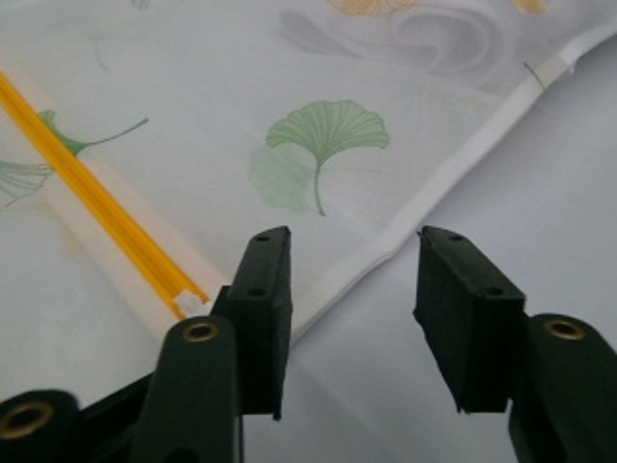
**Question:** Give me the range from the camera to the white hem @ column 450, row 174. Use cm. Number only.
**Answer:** 17.5

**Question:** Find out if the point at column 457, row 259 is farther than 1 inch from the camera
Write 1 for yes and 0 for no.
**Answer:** 1

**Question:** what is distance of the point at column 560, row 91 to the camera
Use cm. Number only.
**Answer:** 25.7

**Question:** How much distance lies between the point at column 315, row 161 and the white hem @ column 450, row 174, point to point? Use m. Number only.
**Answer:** 0.058

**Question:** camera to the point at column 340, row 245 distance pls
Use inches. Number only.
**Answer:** 6.5

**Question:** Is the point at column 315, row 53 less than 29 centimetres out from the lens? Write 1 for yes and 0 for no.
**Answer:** 1

